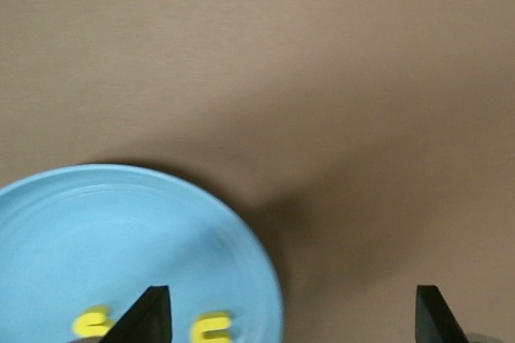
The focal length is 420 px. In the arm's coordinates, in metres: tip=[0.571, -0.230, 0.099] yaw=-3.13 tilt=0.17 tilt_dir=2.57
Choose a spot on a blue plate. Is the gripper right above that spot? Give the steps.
Blue plate: pixel (39, 230)
Spot straight below the gripper: (280, 205)
Error right in the image ≈ -0.139 m
Error up in the image ≈ -0.001 m
Image right, in the arm's axes = (cos(yaw), sin(yaw)) = (cos(-3.13), sin(-3.13)) = (-1.000, -0.012)
Image up, in the arm's axes = (-sin(yaw), cos(yaw)) = (0.012, -1.000)
Move = error right × image right + error up × image up = -0.139 × (-1.000, -0.012) + (-0.001) × (0.012, -1.000) = (0.139, 0.003) m
New position = tip + move = (0.571, -0.230) + (0.139, 0.003) = (0.710, -0.227) m
Length of the move = √(0.139² + 0.003²) = 0.139 m
Lined up (within 0.02 m)? 0.139 ≥ 0.02, so no
